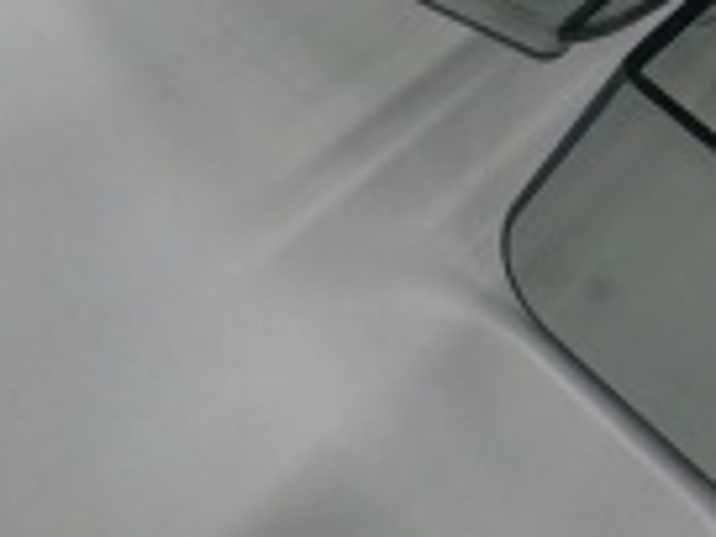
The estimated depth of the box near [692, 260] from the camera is 5.8 inches.
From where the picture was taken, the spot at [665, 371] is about 6.5 inches away.
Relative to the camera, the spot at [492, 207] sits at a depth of 6.8 inches.
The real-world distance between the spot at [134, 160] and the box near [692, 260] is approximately 2.8 inches.
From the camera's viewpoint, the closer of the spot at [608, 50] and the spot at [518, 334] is the spot at [518, 334].
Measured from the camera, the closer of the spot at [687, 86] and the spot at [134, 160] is the spot at [134, 160].
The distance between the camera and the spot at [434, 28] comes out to 7.3 inches.
